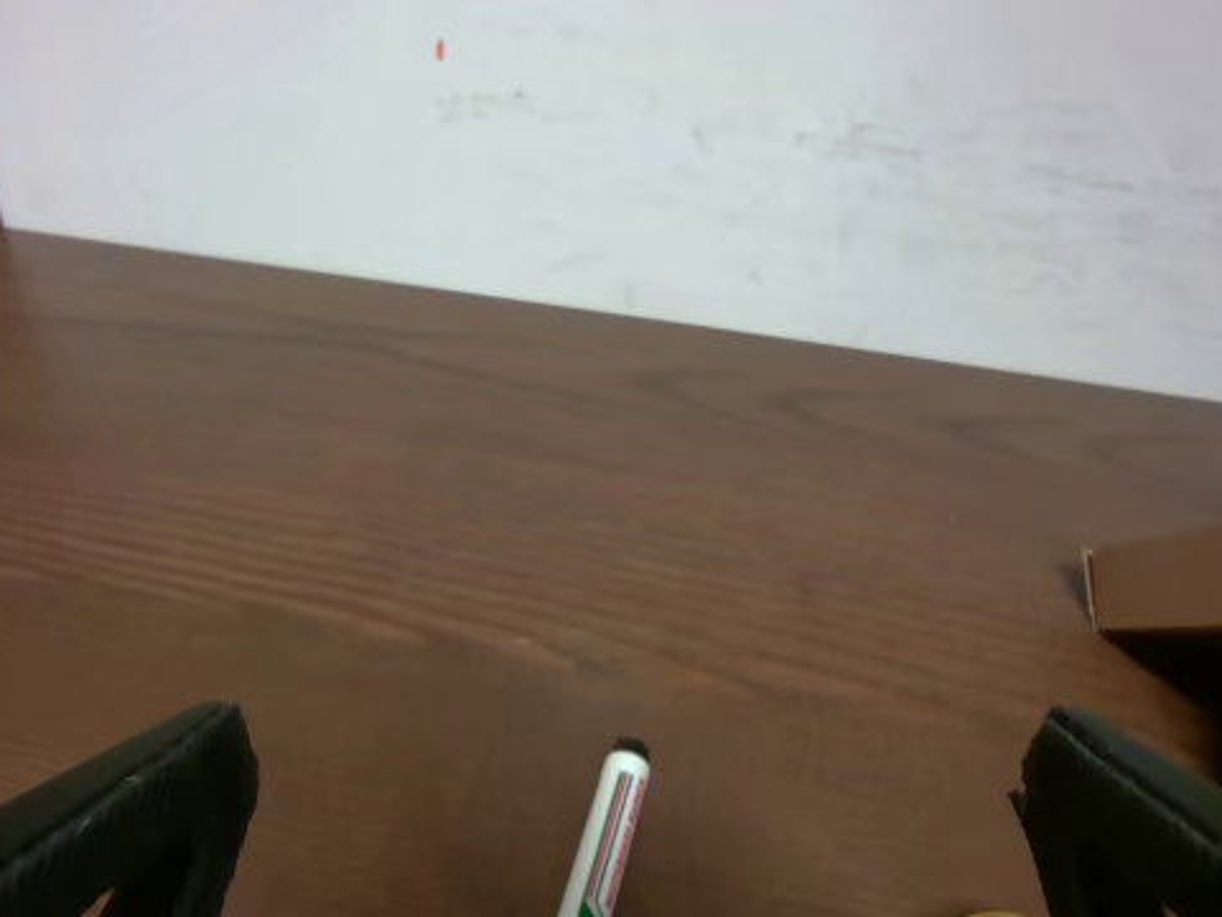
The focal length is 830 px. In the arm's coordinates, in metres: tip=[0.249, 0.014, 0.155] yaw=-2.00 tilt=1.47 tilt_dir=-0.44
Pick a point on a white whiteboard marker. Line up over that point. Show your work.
White whiteboard marker: pixel (627, 767)
Spot straight below the gripper: below the picture
Offset right in the picture ≈ 0.016 m
Offset up in the picture ≈ 0.113 m
Picture right, in the arm's axes = (cos(yaw), sin(yaw)) = (cos(-2.00), sin(-2.00)) = (-0.416, -0.909)
Picture up, in the arm's axes = (-sin(yaw), cos(yaw)) = (0.909, -0.416)
Move = offset right × picture right + offset up × picture up = 0.016 × (-0.416, -0.909) + 0.113 × (0.909, -0.416) = (0.096, -0.062) m
Target = tip + move = (0.249, 0.014) + (0.096, -0.062) = (0.345, -0.048) m
Distance to move = √(0.096² + (-0.062)²) = 0.114 m
Already lined up (within 0.02 m)? 0.114 ≥ 0.02, so no
